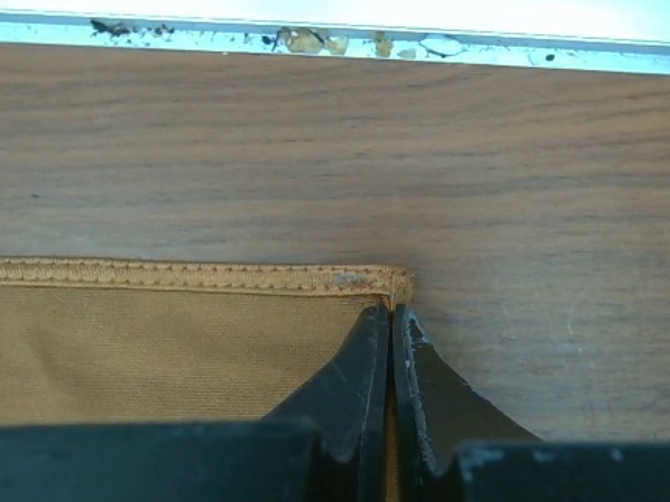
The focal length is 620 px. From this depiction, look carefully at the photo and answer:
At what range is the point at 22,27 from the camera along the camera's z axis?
170mm

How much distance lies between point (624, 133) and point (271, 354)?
105mm

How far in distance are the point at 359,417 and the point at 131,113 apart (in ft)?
0.38

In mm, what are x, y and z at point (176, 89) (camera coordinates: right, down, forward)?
(-41, -42, 163)

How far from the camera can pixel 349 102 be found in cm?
15.8

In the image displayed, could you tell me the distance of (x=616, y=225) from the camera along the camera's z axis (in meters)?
0.15

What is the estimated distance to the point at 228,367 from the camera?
0.501 feet

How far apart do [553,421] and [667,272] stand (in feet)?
0.16

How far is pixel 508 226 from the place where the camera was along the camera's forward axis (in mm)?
152

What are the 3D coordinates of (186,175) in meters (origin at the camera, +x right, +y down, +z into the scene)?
(-0.038, -0.019, 0.161)

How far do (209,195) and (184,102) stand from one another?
2.5 cm

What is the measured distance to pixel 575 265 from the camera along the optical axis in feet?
0.49

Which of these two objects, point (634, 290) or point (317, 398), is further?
point (634, 290)

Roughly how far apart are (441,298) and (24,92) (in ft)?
0.40

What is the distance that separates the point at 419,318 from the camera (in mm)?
153

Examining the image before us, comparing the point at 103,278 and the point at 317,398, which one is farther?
the point at 103,278

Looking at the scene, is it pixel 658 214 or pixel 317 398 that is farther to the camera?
pixel 658 214

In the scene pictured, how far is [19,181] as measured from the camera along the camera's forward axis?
0.543 feet

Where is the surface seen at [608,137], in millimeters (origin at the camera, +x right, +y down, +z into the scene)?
(70, -29, 151)

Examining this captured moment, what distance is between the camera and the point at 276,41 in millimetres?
163
